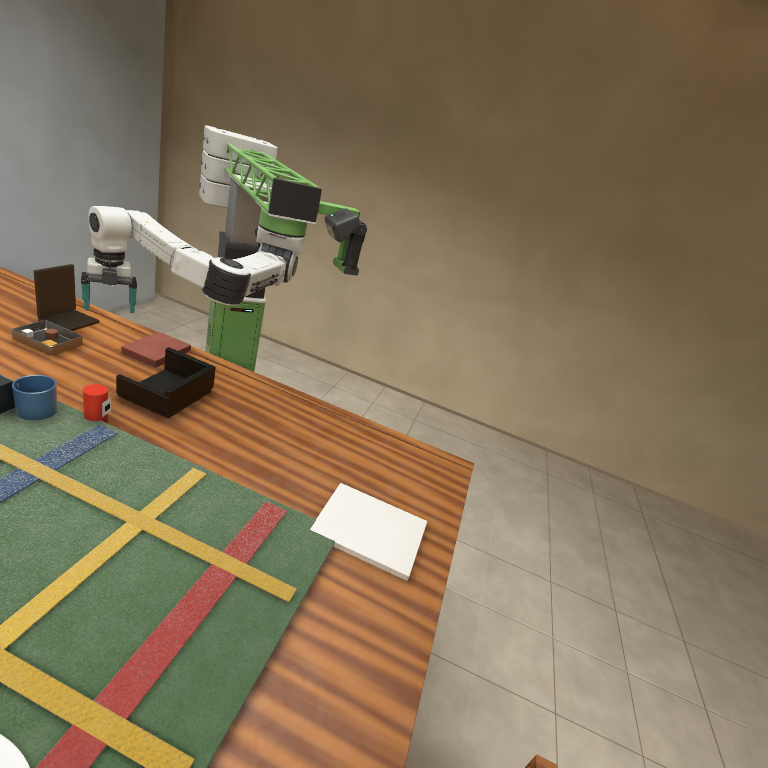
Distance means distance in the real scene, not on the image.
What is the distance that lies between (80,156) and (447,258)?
2.313 metres

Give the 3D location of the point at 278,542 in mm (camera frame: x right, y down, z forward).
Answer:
(-240, 361, 1037)

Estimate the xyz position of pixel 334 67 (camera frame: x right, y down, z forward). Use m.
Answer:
(-0.308, -1.972, 2.838)

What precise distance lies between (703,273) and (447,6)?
6.941 ft

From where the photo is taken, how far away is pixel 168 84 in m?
3.187

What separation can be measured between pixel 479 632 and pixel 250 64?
3.535 metres

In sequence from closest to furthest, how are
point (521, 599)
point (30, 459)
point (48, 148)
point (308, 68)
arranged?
1. point (30, 459)
2. point (521, 599)
3. point (48, 148)
4. point (308, 68)

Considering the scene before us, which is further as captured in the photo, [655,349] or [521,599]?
[655,349]

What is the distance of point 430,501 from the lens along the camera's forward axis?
1.329m

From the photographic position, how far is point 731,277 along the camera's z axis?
8.661ft

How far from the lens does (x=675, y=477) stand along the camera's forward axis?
10.430 ft

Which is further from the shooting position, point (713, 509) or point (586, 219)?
point (713, 509)

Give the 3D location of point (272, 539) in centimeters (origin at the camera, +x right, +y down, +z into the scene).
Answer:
(-25.4, 35.5, 103.9)

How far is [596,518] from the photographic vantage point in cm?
278.4

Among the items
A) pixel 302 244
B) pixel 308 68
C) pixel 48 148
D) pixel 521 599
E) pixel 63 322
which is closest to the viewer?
pixel 302 244

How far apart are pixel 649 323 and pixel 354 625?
8.960 ft

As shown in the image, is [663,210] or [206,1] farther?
[206,1]

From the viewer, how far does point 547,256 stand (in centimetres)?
288.6

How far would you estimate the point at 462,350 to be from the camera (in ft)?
10.785

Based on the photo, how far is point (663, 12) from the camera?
2301 mm

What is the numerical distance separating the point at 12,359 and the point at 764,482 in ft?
13.317

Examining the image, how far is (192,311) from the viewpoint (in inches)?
148.01

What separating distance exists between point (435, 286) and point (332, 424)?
74.91 inches
